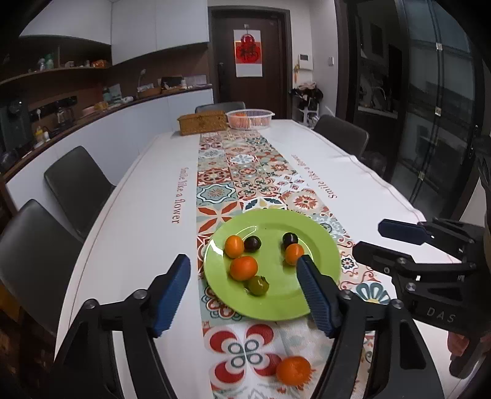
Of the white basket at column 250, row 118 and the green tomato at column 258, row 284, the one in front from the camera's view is the green tomato.
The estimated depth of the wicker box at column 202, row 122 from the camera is 912 mm.
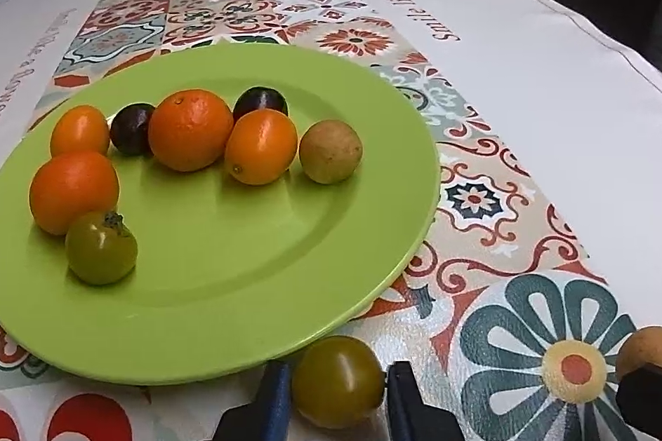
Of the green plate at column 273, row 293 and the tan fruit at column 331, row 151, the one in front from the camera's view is the green plate.
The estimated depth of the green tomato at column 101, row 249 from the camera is 139 mm.
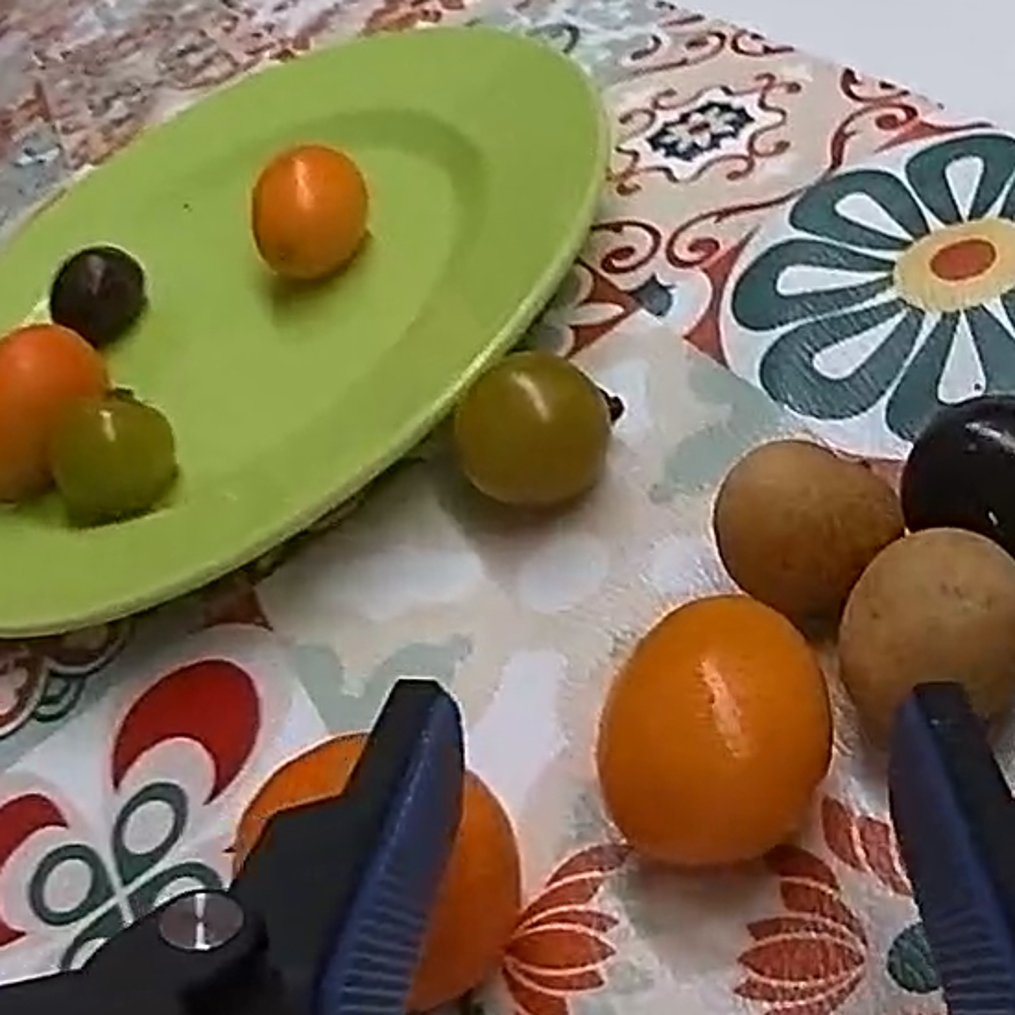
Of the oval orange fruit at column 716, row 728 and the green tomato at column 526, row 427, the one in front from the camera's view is the oval orange fruit.
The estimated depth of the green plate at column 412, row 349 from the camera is 235 mm.
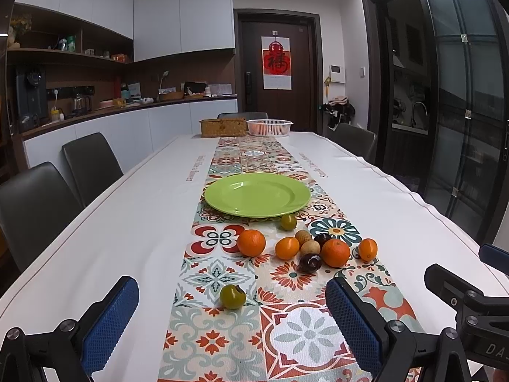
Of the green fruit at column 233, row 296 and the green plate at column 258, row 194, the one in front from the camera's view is the green fruit.
